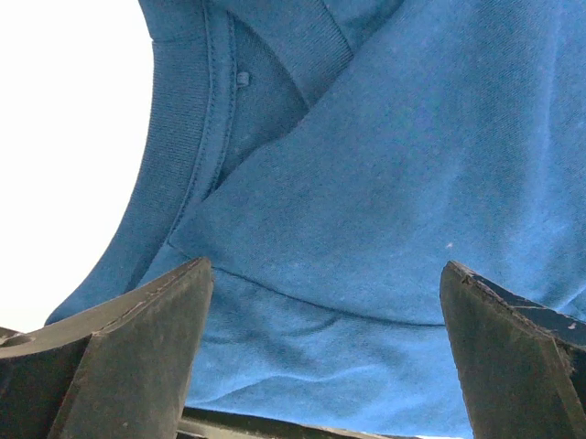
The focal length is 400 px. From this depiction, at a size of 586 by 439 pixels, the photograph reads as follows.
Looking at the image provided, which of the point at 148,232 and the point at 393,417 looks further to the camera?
the point at 393,417

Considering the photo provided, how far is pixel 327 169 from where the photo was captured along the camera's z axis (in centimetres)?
14.8

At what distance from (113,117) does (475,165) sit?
137mm

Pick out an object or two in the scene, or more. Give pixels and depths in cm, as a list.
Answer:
- ribbed collar [188, 128]: 14.1 cm

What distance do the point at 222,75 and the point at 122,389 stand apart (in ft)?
0.322

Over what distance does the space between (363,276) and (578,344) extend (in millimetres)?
105

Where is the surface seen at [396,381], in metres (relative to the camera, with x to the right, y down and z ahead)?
(0.055, 0.086, 0.205)

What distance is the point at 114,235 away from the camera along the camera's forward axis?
0.513 ft

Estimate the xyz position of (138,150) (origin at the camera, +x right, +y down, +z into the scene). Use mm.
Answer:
(-55, -25, 146)

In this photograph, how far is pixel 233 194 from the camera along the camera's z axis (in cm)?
15.1

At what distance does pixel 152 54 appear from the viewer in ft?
0.434

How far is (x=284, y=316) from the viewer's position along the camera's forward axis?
17.7 centimetres

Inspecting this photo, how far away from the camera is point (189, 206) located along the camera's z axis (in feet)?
0.501

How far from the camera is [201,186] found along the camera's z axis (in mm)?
150

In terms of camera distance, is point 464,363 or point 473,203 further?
point 473,203

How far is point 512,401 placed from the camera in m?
0.088

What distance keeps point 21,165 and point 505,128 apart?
0.178 m

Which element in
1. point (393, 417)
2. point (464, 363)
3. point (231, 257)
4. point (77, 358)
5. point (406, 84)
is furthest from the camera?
point (393, 417)
